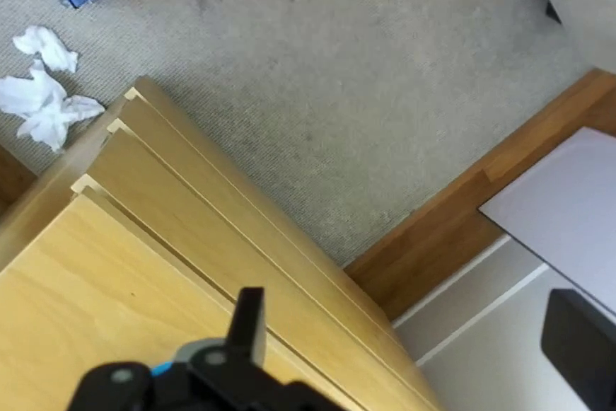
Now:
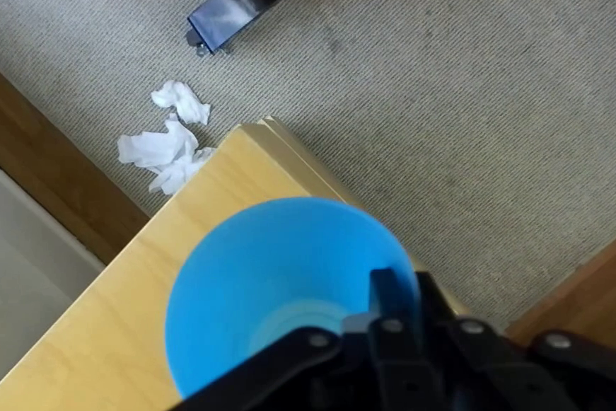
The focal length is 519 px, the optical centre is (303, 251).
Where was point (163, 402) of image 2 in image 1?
[39, 379]
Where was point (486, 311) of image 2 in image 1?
[337, 247]
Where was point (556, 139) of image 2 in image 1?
[399, 104]
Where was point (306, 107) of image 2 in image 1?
[175, 61]
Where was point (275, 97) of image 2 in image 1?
[144, 50]
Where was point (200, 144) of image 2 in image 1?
[68, 93]
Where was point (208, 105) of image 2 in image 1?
[75, 53]
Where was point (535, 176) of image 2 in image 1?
[381, 135]
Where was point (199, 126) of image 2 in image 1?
[66, 74]
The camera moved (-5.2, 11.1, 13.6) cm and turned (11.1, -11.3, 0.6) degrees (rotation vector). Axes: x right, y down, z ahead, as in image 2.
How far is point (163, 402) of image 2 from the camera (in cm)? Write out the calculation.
Match in image 1: (39, 379)
Lens distortion: small
Corrected for the turn = (39, 379) rotated by (-11.1, 11.3, -0.6) degrees = (147, 480)
Parallax in y = 480 − 402 = 78 px
Pixels from centre = 480 − 251 = 229 px
Depth = (focal length × move down − pixels from centre × move ahead) ÷ parallax = (519 × 11.1 − 229 × 13.6) ÷ 78 = (5760.9 − 3114.4) ÷ 78 = 2646.5 ÷ 78 = 33.9 cm
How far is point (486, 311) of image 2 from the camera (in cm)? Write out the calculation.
Match in image 1: (337, 247)
Lens distortion: small
Corrected for the turn = (337, 247) rotated by (-11.1, 11.3, -0.6) degrees = (445, 350)
Parallax in x = 445 − 486 = -41 px
Pixels from centre = 445 − 303 = 142 px
Depth = (focal length × move right − pixels from centre × move ahead) ÷ parallax = (519 × (-5.2) − 142 × 13.6) ÷ (-41) = (-2698.8 − 1931.2) ÷ (-41) = -4630 ÷ (-41) = 112.9 cm
